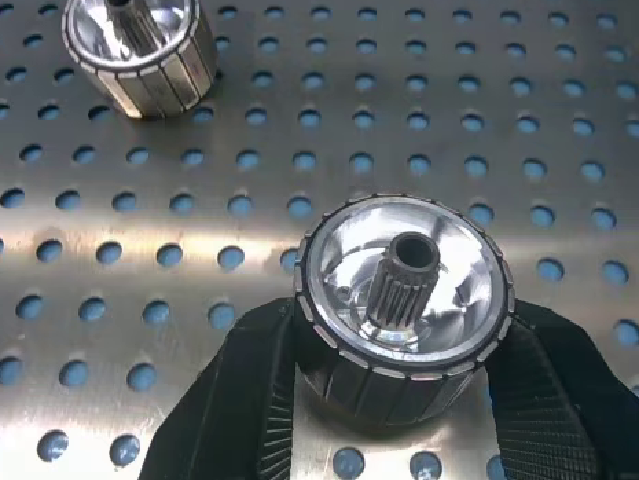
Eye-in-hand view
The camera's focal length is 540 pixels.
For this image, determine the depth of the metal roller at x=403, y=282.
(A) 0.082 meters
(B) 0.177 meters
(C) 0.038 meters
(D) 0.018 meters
A
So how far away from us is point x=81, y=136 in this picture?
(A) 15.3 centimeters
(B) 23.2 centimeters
A
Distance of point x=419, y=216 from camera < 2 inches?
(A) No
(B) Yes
A
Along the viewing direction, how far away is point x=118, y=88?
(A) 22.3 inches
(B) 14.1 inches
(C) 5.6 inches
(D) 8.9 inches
C
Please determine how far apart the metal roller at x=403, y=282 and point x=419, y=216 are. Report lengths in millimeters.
18 millimeters
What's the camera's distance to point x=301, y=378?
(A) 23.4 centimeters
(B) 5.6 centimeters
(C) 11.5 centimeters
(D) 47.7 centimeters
C
